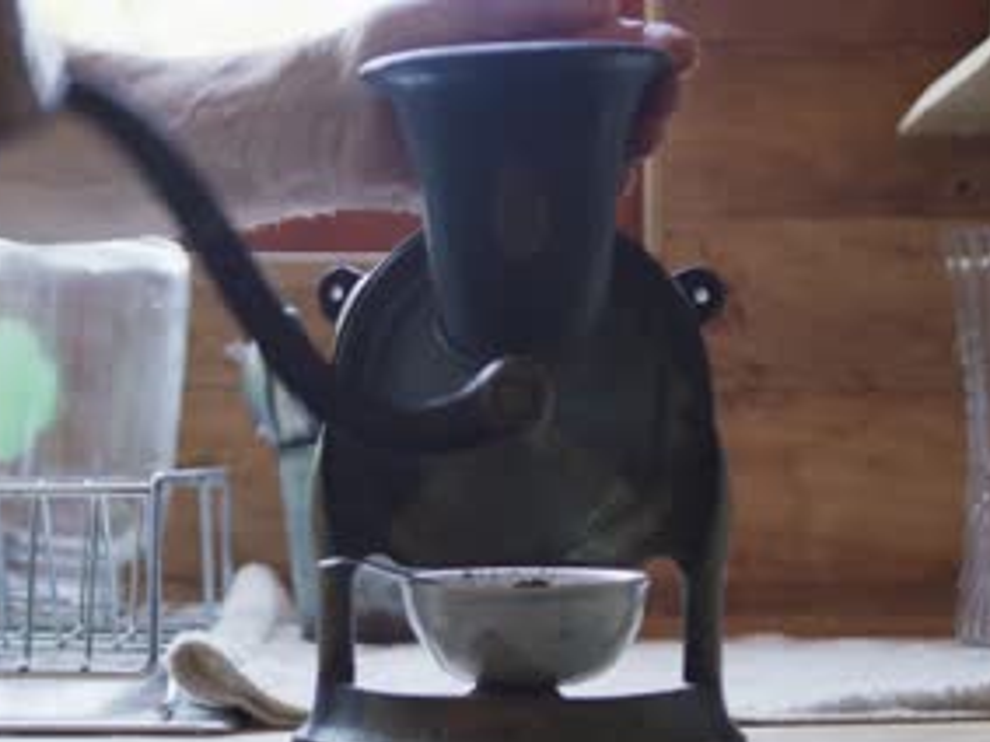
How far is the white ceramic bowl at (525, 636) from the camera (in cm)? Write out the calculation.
Opposite edges: (402, 594), (648, 594)
Physical size: about 9.6 cm
Apparent size = 648 - 402 = 246 px
Focal length: about 2060 px
Distance from the camera = focal length * physical size / apparent size = 2060 * 9.6 / 246 = 80.4 cm
